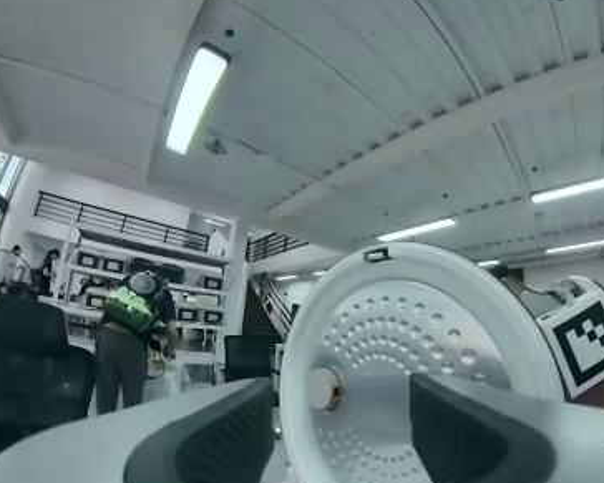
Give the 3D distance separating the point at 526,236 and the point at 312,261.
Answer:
429 cm.
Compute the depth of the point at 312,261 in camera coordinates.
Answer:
530 cm.
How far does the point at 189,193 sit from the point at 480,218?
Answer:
424 cm.
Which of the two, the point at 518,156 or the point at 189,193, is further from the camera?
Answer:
The point at 189,193.
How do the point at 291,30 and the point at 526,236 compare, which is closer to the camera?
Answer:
The point at 291,30.
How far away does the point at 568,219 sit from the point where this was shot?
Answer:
263 cm.
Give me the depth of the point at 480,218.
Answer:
320 cm.
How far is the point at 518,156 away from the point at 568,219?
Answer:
218 cm.
